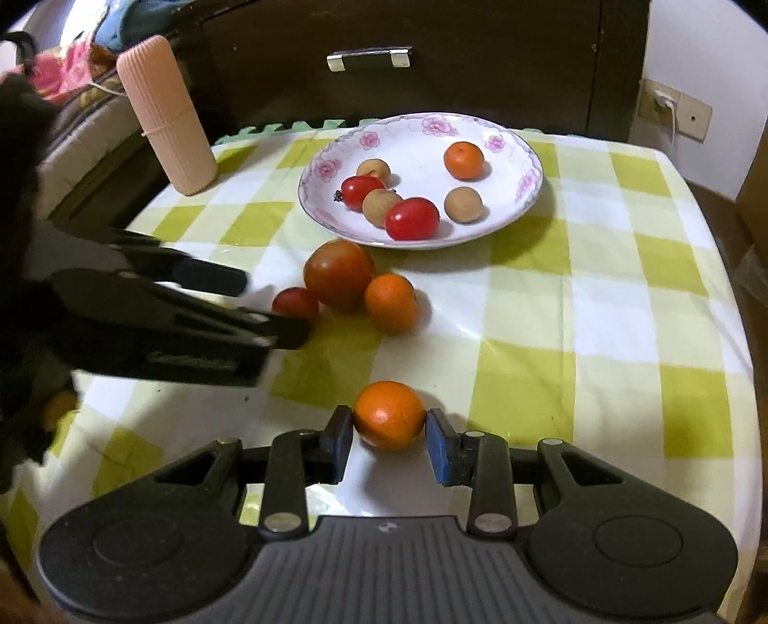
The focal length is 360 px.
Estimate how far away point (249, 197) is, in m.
0.32
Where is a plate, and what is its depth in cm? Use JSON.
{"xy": [418, 144], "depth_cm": 29.7}
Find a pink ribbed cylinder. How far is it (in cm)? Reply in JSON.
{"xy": [166, 115], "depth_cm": 25.3}
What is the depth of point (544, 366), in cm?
18.3
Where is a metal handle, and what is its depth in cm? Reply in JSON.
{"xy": [370, 58], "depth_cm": 28.6}
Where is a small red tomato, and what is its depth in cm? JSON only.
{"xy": [295, 303], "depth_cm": 20.8}
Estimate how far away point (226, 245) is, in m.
0.28
